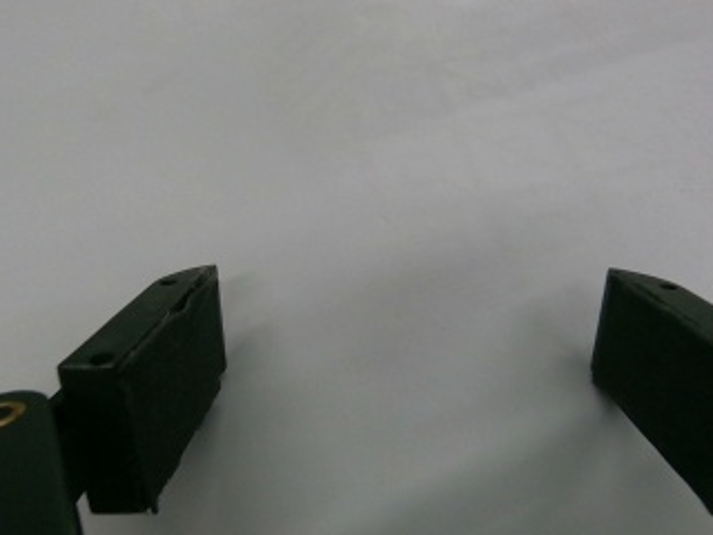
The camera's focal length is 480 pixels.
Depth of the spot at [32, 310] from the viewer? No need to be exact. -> ~118 millimetres
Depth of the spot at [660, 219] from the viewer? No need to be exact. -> ~129 millimetres
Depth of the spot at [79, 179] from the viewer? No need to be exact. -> ~135 millimetres
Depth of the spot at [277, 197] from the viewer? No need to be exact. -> ~132 millimetres
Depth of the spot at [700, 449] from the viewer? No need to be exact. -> ~69 millimetres
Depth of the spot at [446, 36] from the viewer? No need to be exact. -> ~157 millimetres
